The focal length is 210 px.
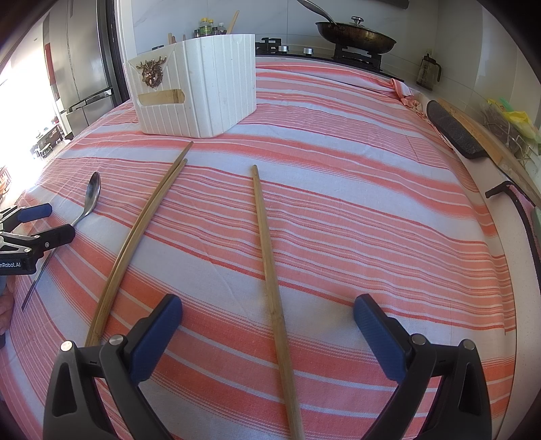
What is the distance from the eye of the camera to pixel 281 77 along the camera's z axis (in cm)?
42.2

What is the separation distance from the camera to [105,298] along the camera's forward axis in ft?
0.341

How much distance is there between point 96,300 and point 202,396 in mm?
97

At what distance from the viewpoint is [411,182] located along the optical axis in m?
0.171

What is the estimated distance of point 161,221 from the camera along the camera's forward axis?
5.68 inches

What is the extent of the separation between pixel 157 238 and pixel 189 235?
1.02 inches

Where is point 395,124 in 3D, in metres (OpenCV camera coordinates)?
(0.216, -0.185, 0.266)

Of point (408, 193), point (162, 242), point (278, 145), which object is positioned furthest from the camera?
point (278, 145)

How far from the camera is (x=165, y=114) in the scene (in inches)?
8.10

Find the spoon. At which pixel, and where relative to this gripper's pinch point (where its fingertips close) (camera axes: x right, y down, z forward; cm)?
(90, 196), offset (-18.1, -7.4, 2.3)

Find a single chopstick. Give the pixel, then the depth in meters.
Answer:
[271,271], 0.121 meters

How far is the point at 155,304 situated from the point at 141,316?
0.013m

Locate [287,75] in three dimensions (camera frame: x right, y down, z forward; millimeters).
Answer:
(53, -418, 429)

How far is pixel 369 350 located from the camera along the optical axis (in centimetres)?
9.1

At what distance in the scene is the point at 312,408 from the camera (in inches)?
2.91

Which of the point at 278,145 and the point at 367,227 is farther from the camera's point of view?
the point at 278,145

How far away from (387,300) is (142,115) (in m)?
0.341

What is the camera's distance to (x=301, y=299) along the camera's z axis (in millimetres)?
111

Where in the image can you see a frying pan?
(355, 36)

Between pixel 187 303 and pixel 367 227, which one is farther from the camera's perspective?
pixel 367 227
